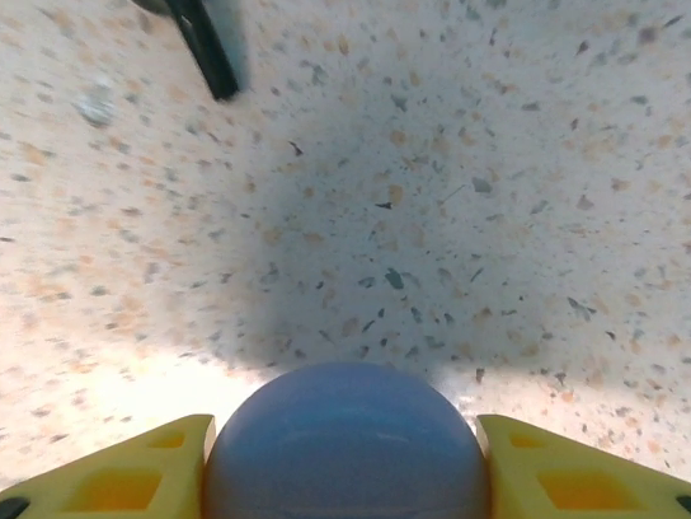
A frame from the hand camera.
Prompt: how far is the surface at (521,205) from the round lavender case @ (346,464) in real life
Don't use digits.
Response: Six centimetres.

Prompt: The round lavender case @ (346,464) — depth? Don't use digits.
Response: Seven centimetres.

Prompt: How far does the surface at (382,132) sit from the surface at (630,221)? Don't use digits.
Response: Five centimetres.

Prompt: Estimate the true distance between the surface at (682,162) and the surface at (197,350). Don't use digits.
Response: Eleven centimetres.

